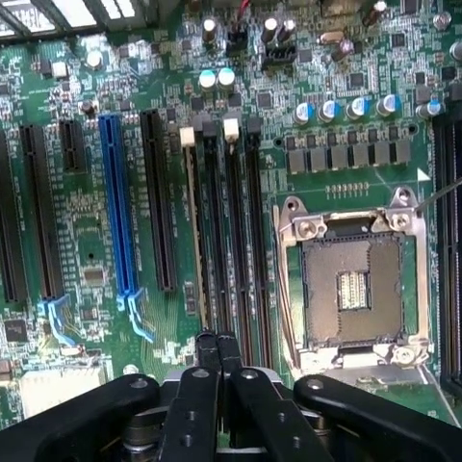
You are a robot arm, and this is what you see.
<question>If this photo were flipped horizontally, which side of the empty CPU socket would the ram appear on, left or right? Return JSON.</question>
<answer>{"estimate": "right"}</answer>
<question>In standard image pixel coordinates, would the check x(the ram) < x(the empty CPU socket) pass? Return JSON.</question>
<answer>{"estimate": "yes"}</answer>
